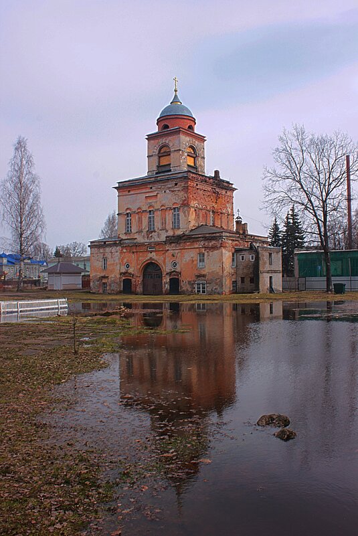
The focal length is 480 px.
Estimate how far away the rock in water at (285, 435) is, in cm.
653.5
